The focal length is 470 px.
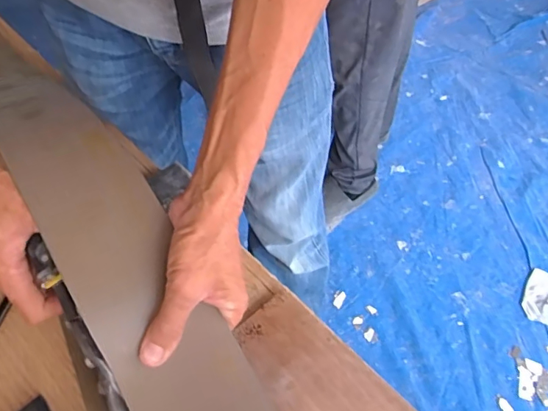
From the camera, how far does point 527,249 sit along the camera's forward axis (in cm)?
122.9

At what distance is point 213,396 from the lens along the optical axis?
33.6 centimetres

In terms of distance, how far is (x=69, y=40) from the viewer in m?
0.503

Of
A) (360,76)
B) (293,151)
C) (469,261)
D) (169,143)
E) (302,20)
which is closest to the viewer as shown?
(302,20)

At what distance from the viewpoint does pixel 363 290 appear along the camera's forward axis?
116.0 cm

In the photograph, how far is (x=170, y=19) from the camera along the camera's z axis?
433 mm

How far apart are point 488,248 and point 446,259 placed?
0.416ft

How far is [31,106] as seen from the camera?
0.437m

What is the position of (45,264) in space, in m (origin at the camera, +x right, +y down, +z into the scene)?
(-0.169, 0.043, 0.350)

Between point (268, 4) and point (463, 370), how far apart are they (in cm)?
97.4

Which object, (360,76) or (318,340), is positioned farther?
(360,76)

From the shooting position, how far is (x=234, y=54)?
1.118ft

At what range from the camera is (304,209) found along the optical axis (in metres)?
0.663

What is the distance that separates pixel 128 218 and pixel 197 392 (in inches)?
5.40

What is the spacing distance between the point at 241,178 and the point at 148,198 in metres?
0.083

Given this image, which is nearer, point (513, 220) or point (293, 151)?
point (293, 151)

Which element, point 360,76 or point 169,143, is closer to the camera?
point 169,143

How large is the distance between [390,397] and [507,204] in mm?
1097

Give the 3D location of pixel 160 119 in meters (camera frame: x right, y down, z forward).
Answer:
(-0.154, -0.117, 0.631)

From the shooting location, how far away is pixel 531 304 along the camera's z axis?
1127 mm

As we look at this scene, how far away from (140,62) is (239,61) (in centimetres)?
23.9

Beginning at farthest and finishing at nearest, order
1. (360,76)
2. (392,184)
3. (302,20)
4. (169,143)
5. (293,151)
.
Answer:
(392,184) > (360,76) > (169,143) > (293,151) > (302,20)

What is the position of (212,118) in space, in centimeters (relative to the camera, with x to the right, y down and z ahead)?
(-4.6, -6.6, 34.8)
